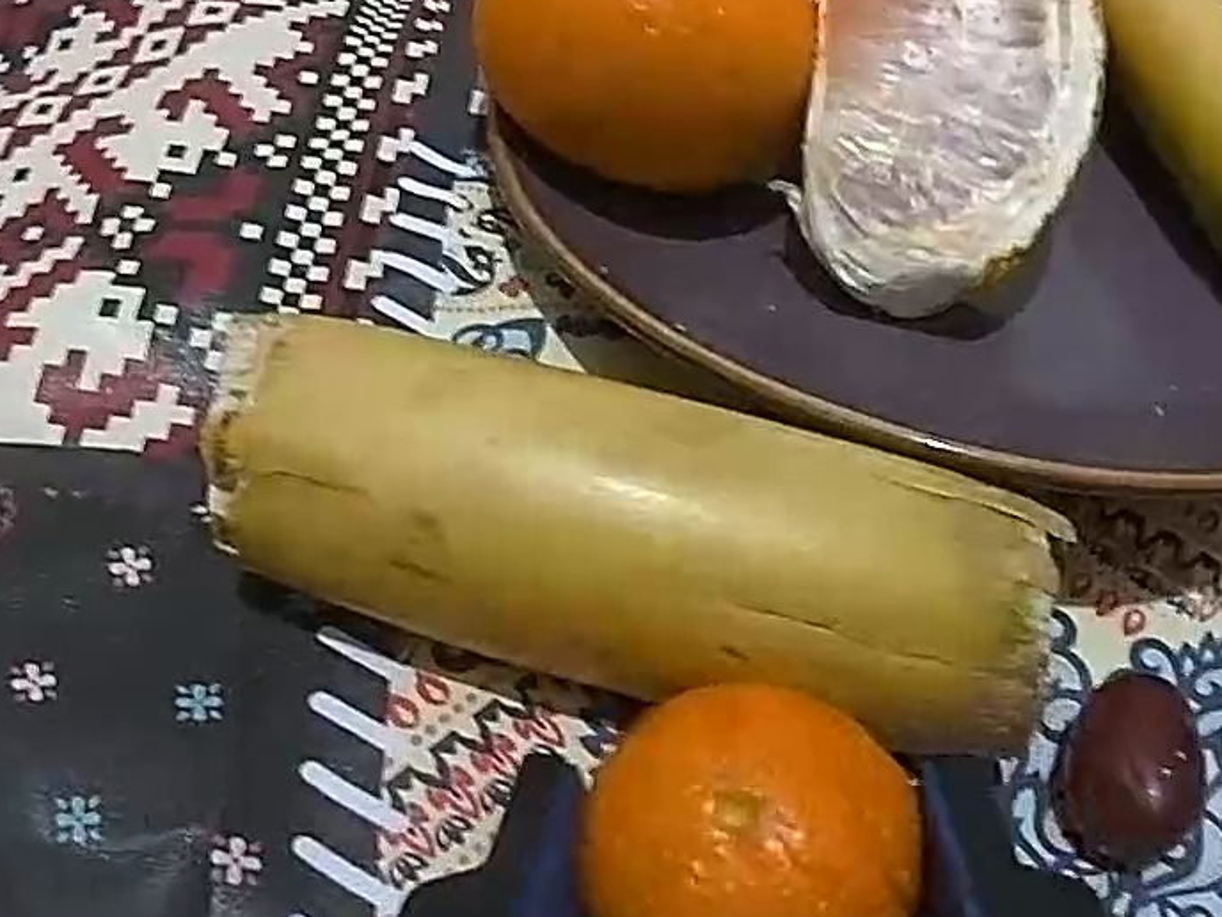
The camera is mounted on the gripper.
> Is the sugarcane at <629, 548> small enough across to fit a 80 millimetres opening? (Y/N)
Y
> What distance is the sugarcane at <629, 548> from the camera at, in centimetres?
The range from the camera to the sugarcane at <629, 548> is 12.0 centimetres.
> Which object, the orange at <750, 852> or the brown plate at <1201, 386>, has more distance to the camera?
When the orange at <750, 852> and the brown plate at <1201, 386> are compared by camera distance, the farther is the brown plate.
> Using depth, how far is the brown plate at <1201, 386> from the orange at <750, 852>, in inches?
In the real scene, the brown plate at <1201, 386> and the orange at <750, 852> are separated by 4.7 inches, point to point.
